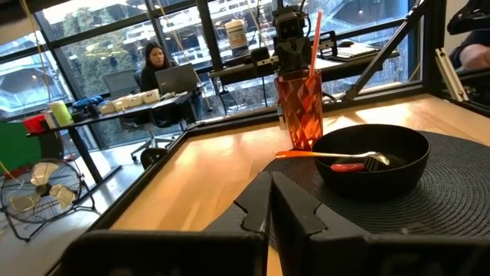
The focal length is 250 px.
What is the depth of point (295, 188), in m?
0.086
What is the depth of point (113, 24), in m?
3.187
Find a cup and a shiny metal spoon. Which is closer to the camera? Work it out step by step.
Cup: pixel (298, 89), depth ≈ 46.3 cm
Shiny metal spoon: pixel (381, 157), depth ≈ 36.1 cm
Depths: 36.1 < 46.3
Answer: shiny metal spoon
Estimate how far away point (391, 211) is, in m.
0.314
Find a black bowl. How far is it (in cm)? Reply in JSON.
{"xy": [381, 185], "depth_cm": 32.0}
